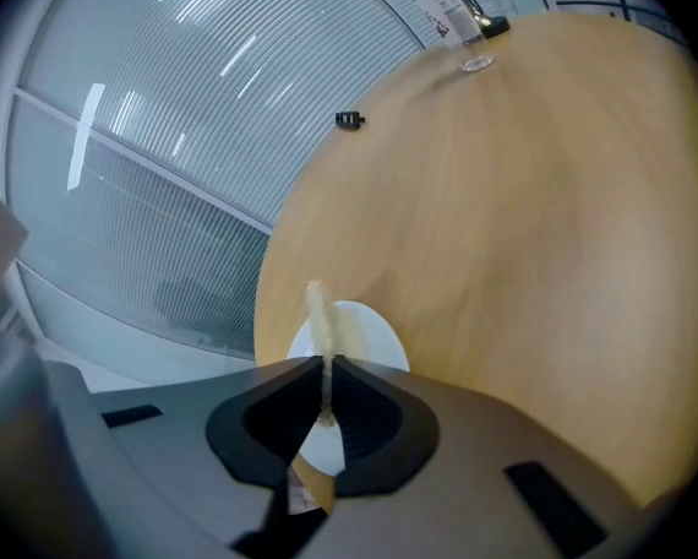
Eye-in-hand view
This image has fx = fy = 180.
what depth is the spot at pixel (358,103) at
a. 49.6 cm
b. 24.4 cm
a
Along the viewing direction, how far away is the sponge located at (322,319)?
a. 2.6 cm
b. 7.3 cm
c. 4.3 cm
d. 12.5 cm
d
Looking at this photo, what's the depth of the spot at pixel (465,374)?
a. 5.1 cm
b. 9.4 cm
c. 2.7 cm
d. 17.5 cm
b
How far would I have to move to get from the sponge located at (322,319) to the plate located at (365,332) in a straight line?
a. 2.0 cm
b. 18.6 cm
c. 4.2 cm
d. 8.8 cm
c
Between the plate located at (365,332) and the spot at pixel (385,402), which is further from where the shot was taken?
a. the spot at pixel (385,402)
b. the plate located at (365,332)
b
